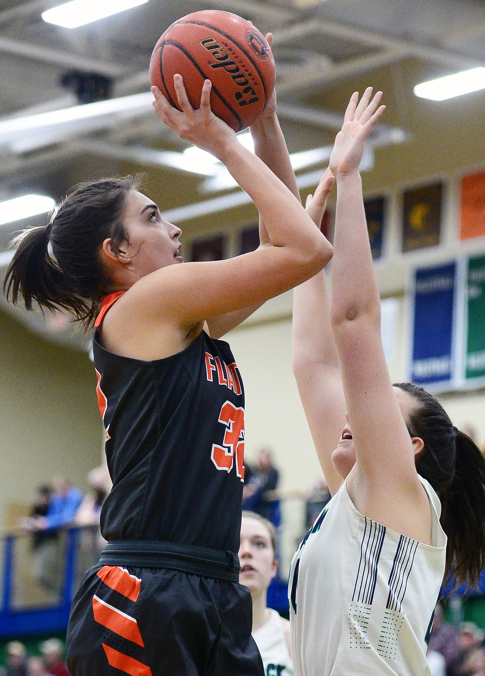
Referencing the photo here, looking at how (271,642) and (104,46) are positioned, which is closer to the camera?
(271,642)

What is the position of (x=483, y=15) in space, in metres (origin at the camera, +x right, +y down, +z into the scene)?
(2.66, -3.55, 11.69)

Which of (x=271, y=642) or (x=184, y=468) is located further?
(x=271, y=642)

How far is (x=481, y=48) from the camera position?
12484mm

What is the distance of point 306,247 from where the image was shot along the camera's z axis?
257 cm

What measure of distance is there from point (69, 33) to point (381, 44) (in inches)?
142

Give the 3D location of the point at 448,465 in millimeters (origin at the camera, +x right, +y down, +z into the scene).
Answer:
(586, 363, 3018)

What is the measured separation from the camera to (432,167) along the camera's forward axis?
14477 millimetres

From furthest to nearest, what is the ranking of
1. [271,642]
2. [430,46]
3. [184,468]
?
[430,46], [271,642], [184,468]

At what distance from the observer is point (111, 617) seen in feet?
8.20

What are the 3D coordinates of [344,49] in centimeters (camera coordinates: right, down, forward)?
(125, -355, 1305)

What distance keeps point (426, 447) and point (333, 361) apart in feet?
1.90

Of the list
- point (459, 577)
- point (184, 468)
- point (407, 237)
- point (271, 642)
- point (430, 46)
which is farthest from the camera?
point (407, 237)

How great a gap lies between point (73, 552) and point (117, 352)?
12.3 m

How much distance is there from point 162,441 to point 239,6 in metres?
9.60

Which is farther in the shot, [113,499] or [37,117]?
[37,117]

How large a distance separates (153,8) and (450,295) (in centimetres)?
538

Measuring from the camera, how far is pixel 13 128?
12.5 metres

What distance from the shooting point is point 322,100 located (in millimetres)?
14500

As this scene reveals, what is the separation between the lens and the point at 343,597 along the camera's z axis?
8.96 ft

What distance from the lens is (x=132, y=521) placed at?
2521 millimetres

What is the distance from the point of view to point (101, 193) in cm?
281

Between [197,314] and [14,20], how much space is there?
10245 millimetres
